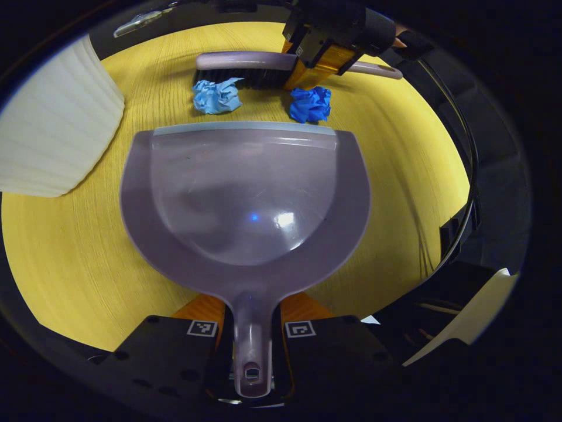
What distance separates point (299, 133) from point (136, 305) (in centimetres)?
25.1

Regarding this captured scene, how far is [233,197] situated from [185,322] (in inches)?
4.61

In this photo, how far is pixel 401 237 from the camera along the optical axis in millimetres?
205

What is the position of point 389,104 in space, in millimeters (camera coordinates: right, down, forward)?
(197, -205, 233)

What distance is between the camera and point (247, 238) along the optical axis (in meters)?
0.15

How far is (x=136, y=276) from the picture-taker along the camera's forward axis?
0.417 feet

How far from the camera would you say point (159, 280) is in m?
0.13

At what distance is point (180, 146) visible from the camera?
0.14 m

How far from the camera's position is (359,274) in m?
0.18

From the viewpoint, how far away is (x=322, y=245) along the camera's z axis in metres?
0.15

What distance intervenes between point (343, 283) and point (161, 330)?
17.1 centimetres

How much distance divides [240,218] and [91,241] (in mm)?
165

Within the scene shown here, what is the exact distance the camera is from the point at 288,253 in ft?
0.51

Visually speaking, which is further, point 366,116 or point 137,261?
point 366,116

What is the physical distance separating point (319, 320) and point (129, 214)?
14.7 cm

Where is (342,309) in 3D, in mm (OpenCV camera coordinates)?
(73, 121, 175)

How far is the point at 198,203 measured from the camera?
14.8cm

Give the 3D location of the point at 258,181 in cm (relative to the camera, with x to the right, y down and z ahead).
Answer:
(-1.9, -2.9, 16.2)

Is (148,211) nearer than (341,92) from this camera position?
Yes

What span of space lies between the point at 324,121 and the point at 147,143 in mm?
193
